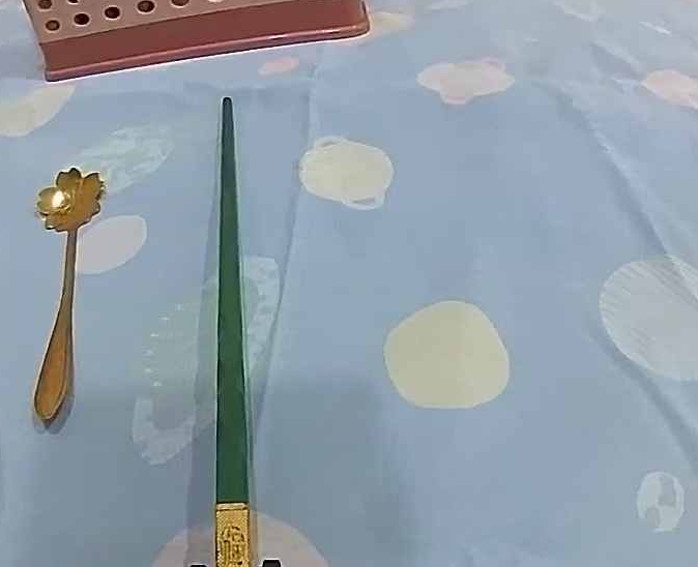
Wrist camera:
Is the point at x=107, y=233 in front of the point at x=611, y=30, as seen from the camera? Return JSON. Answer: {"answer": true}
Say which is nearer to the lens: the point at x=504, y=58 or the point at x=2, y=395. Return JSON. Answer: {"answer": "point at x=2, y=395"}
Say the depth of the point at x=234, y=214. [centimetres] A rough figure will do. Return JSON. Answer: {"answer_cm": 21}
